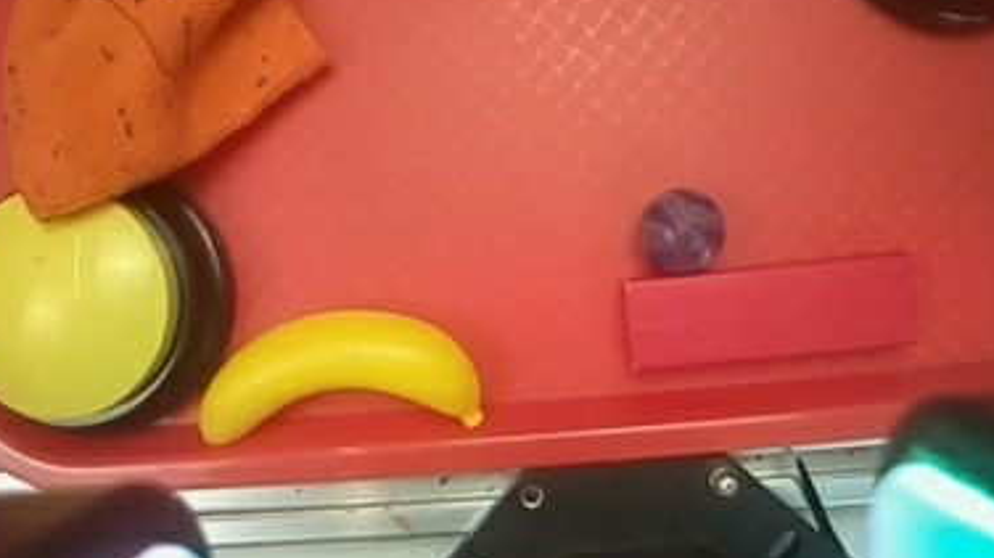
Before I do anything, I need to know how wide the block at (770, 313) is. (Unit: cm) About 2.9 centimeters
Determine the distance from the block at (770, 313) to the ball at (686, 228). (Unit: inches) About 1.6 inches
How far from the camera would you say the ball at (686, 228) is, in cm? About 26.8 centimeters
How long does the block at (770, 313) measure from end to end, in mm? About 94 millimeters
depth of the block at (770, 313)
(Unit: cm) About 27.8 centimeters
